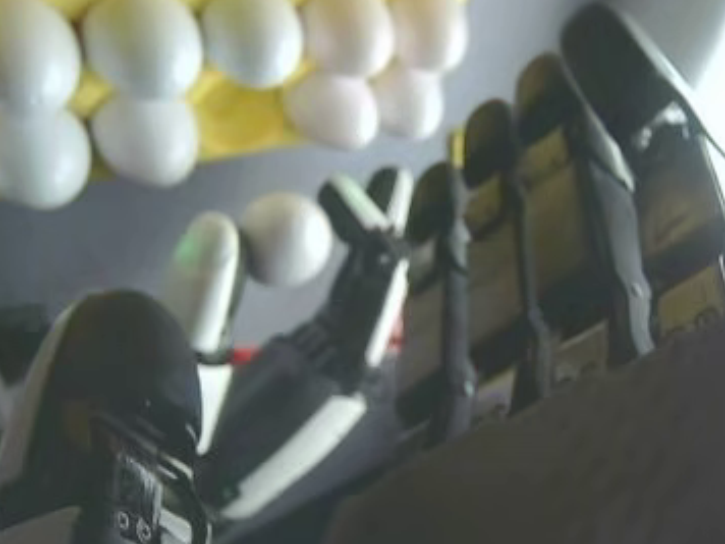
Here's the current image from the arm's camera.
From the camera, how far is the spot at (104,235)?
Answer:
39.3 cm
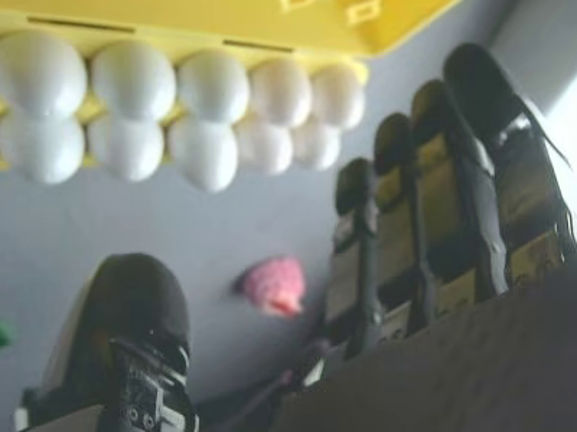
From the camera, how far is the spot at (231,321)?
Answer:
66.5 cm
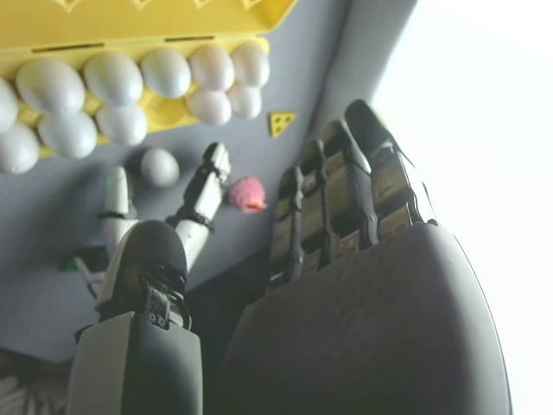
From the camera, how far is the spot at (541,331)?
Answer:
46.1 cm
